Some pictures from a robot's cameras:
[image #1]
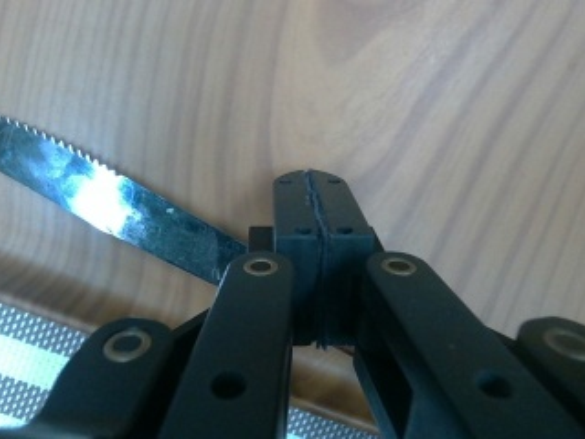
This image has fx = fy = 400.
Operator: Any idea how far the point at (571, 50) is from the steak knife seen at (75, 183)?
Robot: 0.138 m
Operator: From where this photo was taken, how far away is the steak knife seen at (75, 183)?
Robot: 0.100 m
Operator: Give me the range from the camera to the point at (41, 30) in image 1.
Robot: 0.097 m
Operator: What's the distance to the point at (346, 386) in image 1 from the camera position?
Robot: 0.112 m
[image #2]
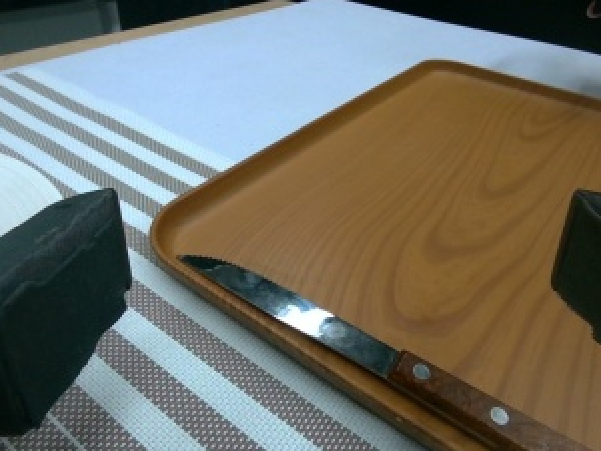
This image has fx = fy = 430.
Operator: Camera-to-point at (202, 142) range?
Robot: 0.293 m
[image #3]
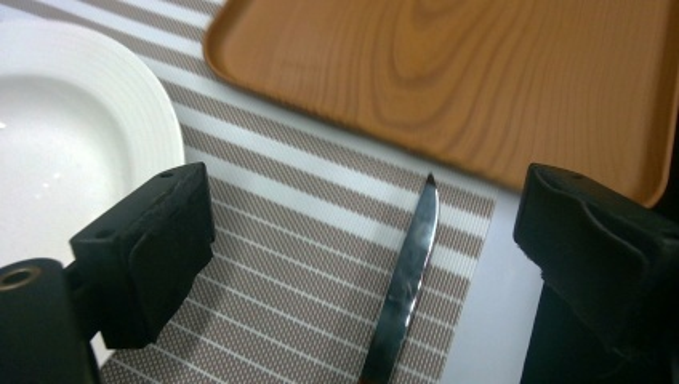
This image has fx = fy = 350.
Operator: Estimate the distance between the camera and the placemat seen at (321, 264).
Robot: 0.172 m
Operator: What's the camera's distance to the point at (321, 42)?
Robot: 0.217 m
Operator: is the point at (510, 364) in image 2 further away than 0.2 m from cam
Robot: No
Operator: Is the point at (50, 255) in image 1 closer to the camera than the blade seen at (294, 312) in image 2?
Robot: Yes
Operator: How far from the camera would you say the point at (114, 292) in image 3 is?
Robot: 0.063 m
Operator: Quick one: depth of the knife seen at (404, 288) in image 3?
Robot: 0.164 m
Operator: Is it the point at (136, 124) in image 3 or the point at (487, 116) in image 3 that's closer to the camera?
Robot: The point at (136, 124) in image 3
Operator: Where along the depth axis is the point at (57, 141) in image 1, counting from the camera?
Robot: 0.099 m
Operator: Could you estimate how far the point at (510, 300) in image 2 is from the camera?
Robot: 0.194 m
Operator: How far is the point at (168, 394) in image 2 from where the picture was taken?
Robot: 0.149 m
